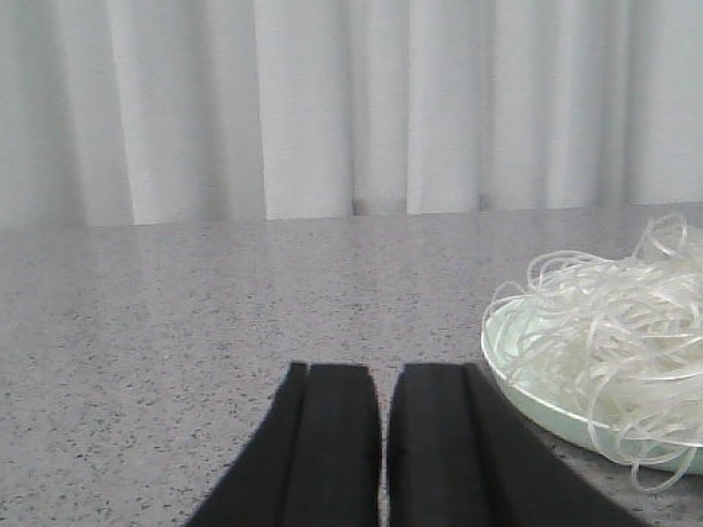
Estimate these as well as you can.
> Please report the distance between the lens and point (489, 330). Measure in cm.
38.3 centimetres
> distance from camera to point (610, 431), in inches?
11.1 inches
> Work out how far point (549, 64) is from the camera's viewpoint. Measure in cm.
68.6 centimetres
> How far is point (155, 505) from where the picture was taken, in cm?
28.9 centimetres
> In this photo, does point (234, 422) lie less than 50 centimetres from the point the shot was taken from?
Yes
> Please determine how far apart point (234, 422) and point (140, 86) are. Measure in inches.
17.9 inches
